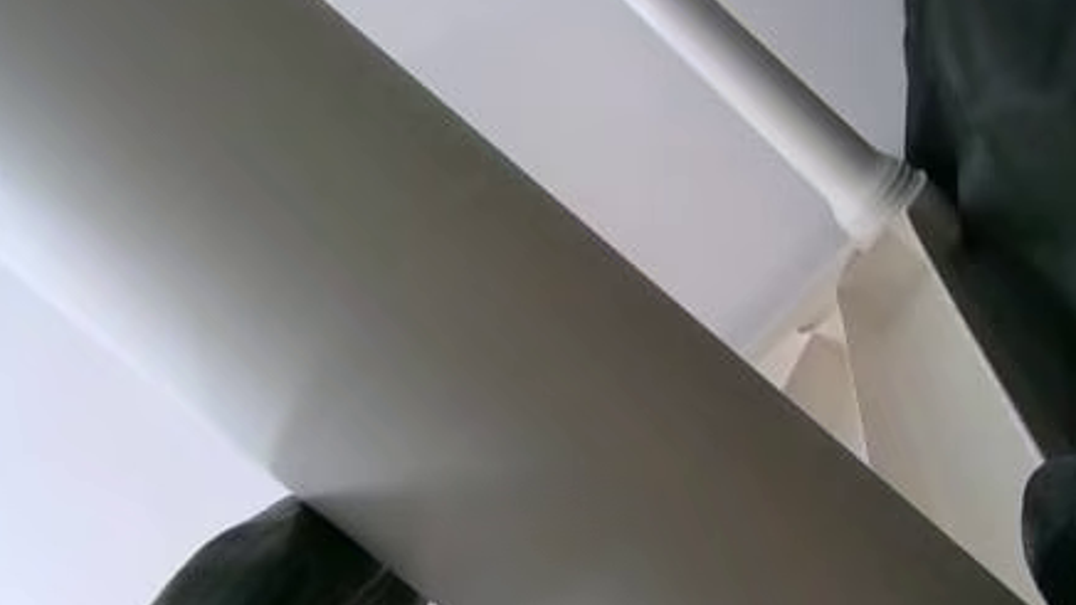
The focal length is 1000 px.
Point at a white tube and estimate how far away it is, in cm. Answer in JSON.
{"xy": [87, 70], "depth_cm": 7.7}
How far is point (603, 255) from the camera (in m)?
0.087
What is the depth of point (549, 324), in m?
0.080
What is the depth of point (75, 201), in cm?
7.7
